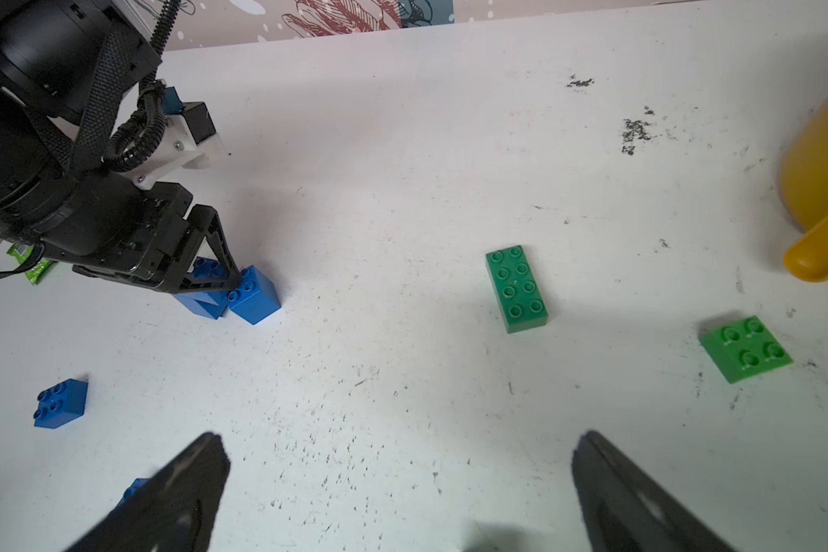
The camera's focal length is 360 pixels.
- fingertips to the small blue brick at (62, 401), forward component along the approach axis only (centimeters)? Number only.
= 17.6
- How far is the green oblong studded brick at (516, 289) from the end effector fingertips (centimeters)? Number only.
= 21.8
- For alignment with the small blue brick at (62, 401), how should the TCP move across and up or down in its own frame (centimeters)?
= 32.3 left / 18.6 down
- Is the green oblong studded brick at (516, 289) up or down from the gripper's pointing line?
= down
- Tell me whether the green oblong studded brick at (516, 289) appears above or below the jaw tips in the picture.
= above
